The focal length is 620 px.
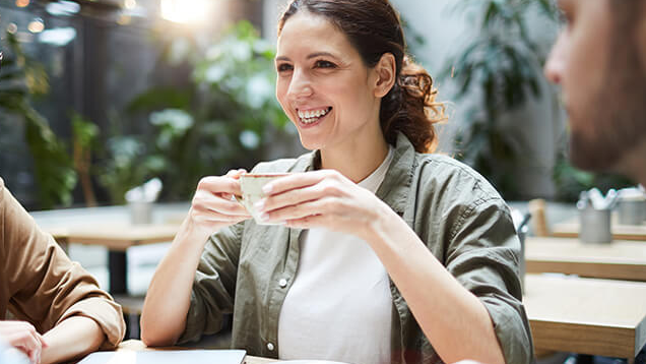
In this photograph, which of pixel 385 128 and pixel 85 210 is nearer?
pixel 385 128

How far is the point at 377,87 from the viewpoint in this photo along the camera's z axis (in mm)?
1688

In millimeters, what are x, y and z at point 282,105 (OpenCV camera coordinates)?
(-109, -208, 1683)

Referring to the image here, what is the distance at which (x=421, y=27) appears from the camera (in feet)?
21.8

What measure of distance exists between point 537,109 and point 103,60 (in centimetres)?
428

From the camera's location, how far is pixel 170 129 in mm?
6183

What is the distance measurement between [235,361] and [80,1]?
2.99 m

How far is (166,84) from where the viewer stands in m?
6.74

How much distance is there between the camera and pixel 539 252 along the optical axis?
2766 mm

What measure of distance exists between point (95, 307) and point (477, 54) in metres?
5.59

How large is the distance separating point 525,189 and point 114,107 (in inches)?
164

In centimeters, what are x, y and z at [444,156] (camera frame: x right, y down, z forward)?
(32, -7, 166)

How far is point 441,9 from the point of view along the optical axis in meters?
6.55

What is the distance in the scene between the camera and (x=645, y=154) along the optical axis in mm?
663

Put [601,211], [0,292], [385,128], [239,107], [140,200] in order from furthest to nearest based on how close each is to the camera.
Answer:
1. [239,107]
2. [140,200]
3. [601,211]
4. [385,128]
5. [0,292]

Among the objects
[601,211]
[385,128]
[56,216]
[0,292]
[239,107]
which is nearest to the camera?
[0,292]

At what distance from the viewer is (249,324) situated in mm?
1561

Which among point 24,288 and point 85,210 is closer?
point 24,288

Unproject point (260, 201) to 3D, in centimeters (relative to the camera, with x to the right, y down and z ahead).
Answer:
(-11, 4, 113)

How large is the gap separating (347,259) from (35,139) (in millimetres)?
3990

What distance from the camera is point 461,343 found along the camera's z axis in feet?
3.82

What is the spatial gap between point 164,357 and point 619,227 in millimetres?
3311
